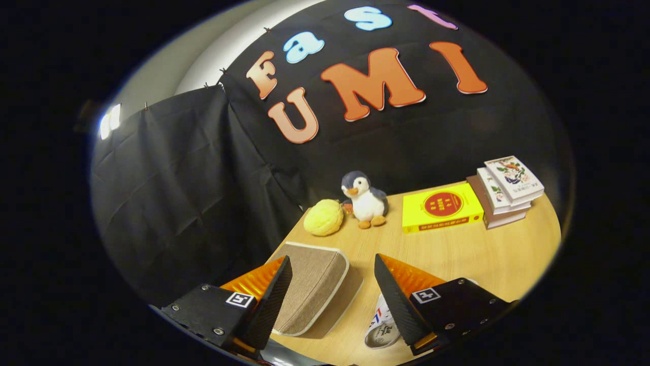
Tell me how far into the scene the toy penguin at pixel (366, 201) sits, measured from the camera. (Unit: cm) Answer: 56
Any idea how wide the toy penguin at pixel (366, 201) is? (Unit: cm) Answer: 12
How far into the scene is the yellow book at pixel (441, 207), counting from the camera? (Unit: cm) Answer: 44
